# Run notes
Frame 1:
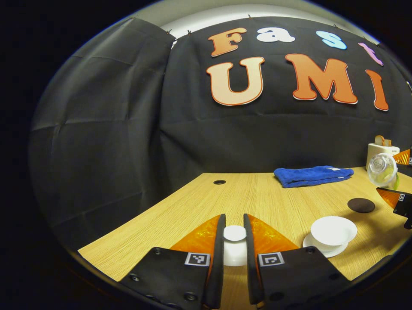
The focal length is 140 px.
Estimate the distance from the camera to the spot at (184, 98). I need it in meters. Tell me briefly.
I'd say 0.754 meters.
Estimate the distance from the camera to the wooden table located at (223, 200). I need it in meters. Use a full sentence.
The camera is 0.445 meters from the wooden table located at (223, 200).
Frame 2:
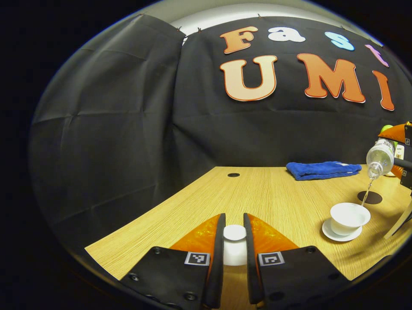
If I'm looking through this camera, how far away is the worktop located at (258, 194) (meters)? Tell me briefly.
Maybe 0.419 meters.
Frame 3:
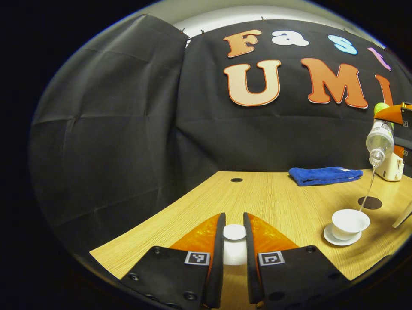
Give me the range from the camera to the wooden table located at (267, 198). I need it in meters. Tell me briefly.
Estimated at 0.415 meters.
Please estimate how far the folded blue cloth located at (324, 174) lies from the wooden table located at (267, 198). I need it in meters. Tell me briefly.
About 0.312 meters.
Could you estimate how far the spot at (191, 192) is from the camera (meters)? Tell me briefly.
I'd estimate 0.513 meters.
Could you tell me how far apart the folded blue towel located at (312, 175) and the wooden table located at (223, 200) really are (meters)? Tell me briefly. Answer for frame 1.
About 0.388 meters.
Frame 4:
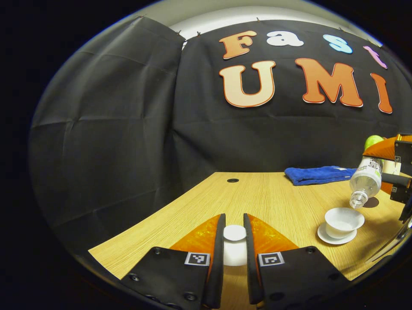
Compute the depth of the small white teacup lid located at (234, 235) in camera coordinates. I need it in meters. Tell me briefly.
It's about 0.099 meters away.
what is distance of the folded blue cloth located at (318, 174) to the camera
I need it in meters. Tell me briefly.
Roughly 0.441 meters from the viewpoint.
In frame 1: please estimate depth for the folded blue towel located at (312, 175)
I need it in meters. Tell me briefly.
It's about 0.435 meters away.
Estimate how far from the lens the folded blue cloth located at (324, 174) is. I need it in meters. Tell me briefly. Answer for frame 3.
It's about 0.426 meters away.
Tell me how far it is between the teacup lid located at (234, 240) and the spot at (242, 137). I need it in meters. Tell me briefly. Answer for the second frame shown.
About 0.669 meters apart.
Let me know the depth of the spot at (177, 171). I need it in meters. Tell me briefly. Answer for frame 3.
That's 0.788 meters.
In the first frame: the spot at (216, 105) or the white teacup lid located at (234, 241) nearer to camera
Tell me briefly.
That would be the white teacup lid located at (234, 241).
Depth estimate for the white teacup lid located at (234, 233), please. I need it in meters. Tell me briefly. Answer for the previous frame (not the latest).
0.103 meters or so.
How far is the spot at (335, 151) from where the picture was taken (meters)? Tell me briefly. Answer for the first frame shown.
About 0.461 meters.
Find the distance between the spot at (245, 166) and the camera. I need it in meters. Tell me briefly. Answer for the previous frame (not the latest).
0.743 meters or so.
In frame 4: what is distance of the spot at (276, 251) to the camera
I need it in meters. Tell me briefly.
Maybe 0.065 meters.
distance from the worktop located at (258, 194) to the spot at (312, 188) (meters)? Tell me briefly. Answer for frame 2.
Roughly 0.213 meters in a straight line.
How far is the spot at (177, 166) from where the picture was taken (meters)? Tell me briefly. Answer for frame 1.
0.826 meters from the camera.
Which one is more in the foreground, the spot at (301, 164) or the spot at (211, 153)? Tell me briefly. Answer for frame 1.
The spot at (301, 164) is nearer.
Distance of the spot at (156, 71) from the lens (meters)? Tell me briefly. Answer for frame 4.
It's 0.635 meters away.
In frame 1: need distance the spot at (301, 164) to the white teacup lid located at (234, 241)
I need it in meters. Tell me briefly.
approx 0.657 meters
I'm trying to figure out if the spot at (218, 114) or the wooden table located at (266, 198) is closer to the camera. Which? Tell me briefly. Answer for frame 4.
The wooden table located at (266, 198) is nearer the lens.
